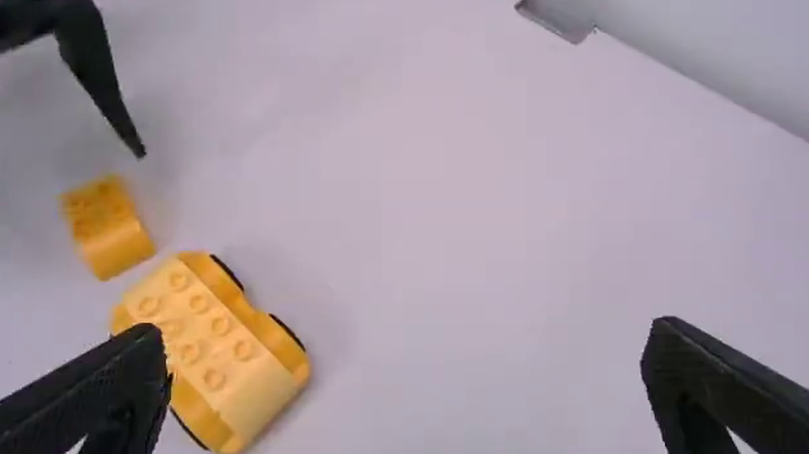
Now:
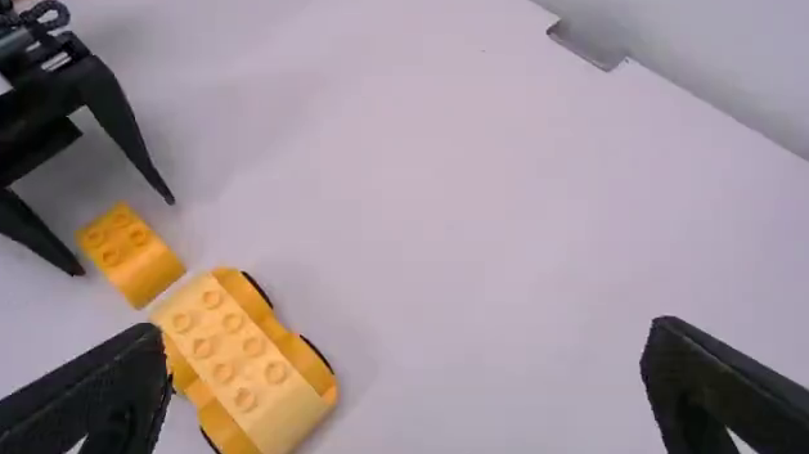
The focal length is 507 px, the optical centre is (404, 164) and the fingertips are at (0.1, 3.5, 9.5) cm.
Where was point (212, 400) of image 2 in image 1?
[181, 380]
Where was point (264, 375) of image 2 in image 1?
[233, 354]
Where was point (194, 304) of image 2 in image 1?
[161, 287]
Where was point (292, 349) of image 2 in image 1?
[261, 328]
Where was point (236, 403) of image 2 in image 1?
[204, 382]
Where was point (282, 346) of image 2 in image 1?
[251, 326]
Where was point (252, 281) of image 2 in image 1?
[221, 263]
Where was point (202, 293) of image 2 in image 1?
[169, 277]
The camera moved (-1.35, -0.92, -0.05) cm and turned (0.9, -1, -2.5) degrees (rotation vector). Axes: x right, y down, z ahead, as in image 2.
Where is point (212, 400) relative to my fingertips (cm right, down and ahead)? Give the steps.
Same point in image 1: (181, 380)
Lens distortion: small
With the camera's turn undone = (181, 380) rotated by (-0.9, 1, 2.5) degrees = (181, 378)
Shift in x = 181 - 212 = -31 px
Pixels from centre = 181 - 404 = -223 px
Depth = (focal length × move right - pixels from centre × move ahead) / shift = (507 × (-1.35) - (-223) × (-0.05)) / (-31) = (-684.45 - 11.15) / (-31) = -695.6 / (-31) = 22.4 cm
Right of the camera ≈ -8.6 cm
Down from the camera ≈ 10.6 cm
From the fingertips = (right, down, depth) - fingertips = (-8.6, 10.6, 22.4) - (0.1, 3.5, 9.5) = (-8.7, 7.1, 12.9) cm
Between the fingers? no
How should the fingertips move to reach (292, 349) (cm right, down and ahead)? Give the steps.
Same point in image 1: (261, 328)
Lens distortion: small
With the camera's turn undone = (261, 328) rotated by (-0.9, 1, 2.5) degrees = (263, 330)
Shift in x = 263 - 292 = -29 px
Pixels from centre = 263 - 404 = -141 px
Depth = (focal length × move right - pixels from centre × move ahead) / shift = (507 × (-1.35) - (-141) × (-0.05)) / (-29) = (-684.45 - 7.05) / (-29) = -691.5 / (-29) = 23.8 cm
Right of the camera = (x - centre x) × depth / focal length = (292 - 404) × 23.8 / 507 = -5.3 cm
Down from the camera = (y - centre y) × depth / focal length = (349 - 164) × 23.8 / 507 = 8.7 cm
From the fingertips = (right, down, depth) - fingertips = (-5.3, 8.7, 23.8) - (0.1, 3.5, 9.5) = (-5.4, 5.2, 14.3) cm
Between the fingers? no
